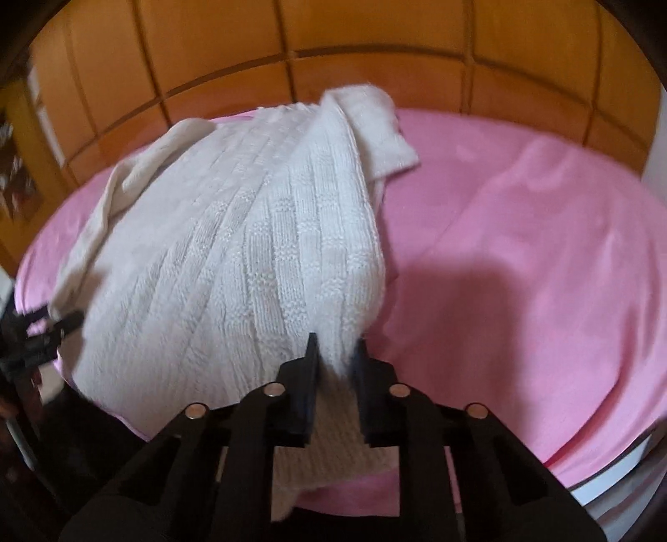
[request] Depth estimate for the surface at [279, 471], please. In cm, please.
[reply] 9.9 centimeters
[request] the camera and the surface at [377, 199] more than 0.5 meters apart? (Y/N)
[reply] N
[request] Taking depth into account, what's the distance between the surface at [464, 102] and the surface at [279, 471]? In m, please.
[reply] 0.707 meters
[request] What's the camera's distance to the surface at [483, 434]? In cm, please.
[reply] 5.6 centimeters
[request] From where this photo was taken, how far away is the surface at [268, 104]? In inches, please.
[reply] 19.8 inches
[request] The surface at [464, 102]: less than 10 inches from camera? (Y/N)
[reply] N
